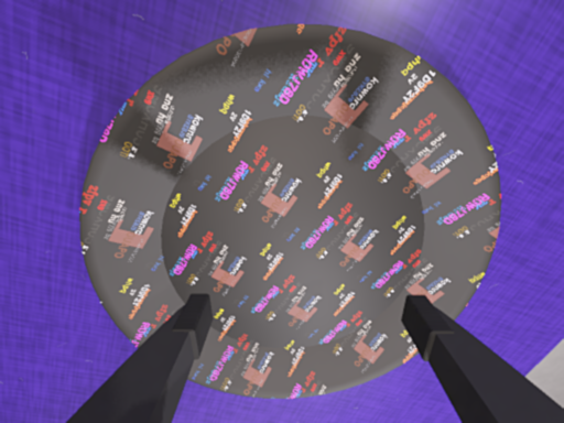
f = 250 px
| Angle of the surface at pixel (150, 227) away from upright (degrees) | 67 |
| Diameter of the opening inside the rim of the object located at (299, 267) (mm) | 272 |
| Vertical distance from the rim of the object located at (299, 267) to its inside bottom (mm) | 17 |
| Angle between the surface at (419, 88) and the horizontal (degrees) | 24 |
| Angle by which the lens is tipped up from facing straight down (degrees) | 22 |
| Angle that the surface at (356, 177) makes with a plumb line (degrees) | 90 |
